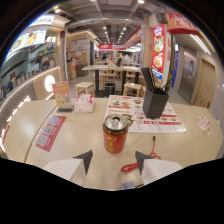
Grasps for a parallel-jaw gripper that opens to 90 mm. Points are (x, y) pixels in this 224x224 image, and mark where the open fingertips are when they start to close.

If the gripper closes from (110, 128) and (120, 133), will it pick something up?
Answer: No

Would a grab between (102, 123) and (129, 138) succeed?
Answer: Yes

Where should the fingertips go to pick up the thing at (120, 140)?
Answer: [[99, 129], [131, 131]]

